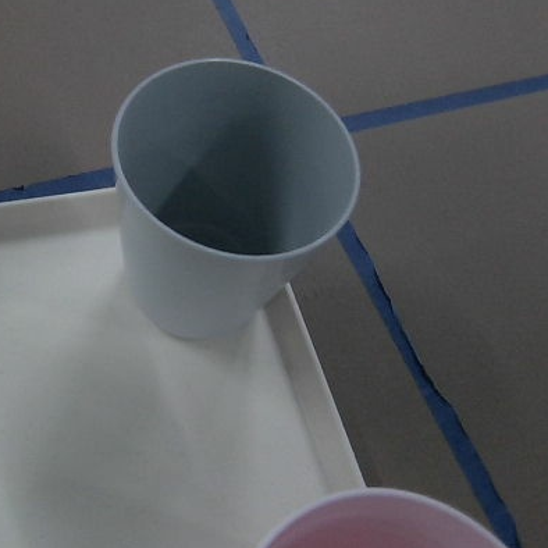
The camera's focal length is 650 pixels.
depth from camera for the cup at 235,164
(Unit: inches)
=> 9.7 in, roughly.
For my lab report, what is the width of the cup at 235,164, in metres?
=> It measures about 0.073 m.
